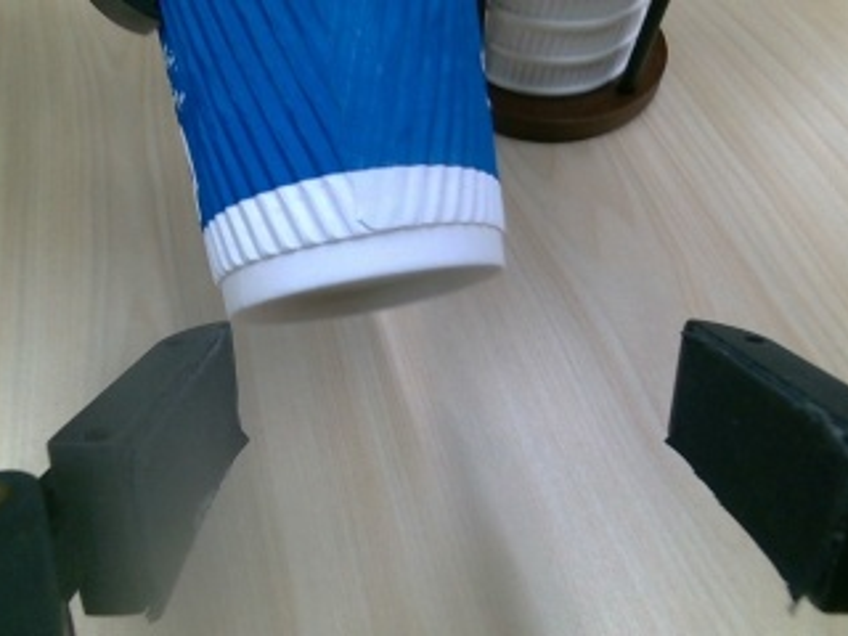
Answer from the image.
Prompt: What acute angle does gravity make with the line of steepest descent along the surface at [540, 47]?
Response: 2 degrees

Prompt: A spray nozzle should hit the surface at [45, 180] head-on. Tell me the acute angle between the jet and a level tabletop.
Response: 90 degrees

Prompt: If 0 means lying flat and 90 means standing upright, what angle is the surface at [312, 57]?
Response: 31 degrees

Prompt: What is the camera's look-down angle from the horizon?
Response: 61 degrees

